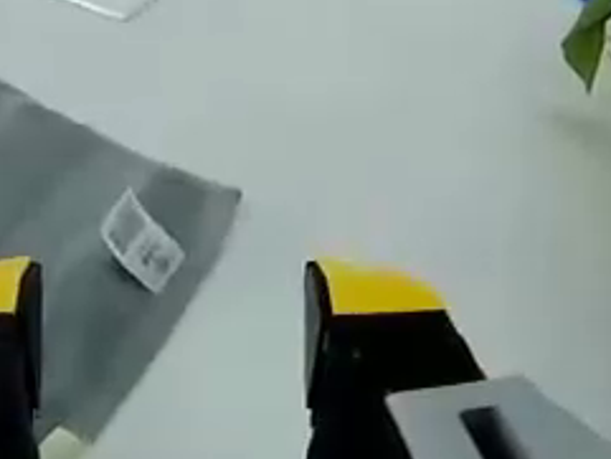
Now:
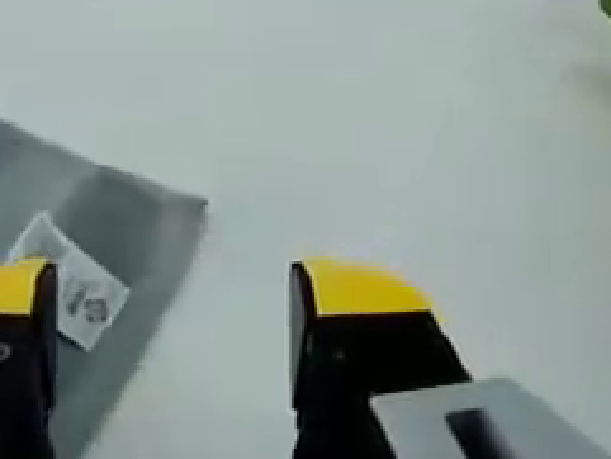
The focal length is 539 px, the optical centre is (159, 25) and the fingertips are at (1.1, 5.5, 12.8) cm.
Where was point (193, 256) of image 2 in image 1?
[226, 238]
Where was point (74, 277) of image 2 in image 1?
[148, 239]
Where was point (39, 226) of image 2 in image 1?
[127, 201]
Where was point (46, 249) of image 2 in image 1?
[129, 219]
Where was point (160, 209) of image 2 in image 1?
[206, 198]
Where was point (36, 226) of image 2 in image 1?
[125, 201]
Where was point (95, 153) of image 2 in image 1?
[156, 155]
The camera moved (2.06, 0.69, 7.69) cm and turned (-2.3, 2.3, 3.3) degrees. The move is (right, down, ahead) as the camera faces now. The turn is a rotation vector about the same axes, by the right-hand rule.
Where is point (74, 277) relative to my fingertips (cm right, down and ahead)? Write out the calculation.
In image 1: (148, 239)
Lens distortion: too large to triangulate
Estimated depth ≈ 17.5 cm
Right of the camera ≈ -3.0 cm
Down from the camera ≈ 9.0 cm
Offset = (right, down, depth) - fingertips = (-3.0, 9.0, 17.5) - (1.1, 5.5, 12.8) = (-4.1, 3.5, 4.7) cm
Between the fingers? no
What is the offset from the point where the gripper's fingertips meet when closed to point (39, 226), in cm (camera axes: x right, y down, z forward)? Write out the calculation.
In image 1: (127, 201)
Lens distortion: too large to triangulate
Estimated depth ≈ 17.3 cm
Right of the camera ≈ -4.1 cm
Down from the camera ≈ 6.9 cm
Offset = (right, down, depth) - fingertips = (-4.1, 6.9, 17.3) - (1.1, 5.5, 12.8) = (-5.2, 1.4, 4.5) cm
Between the fingers? no
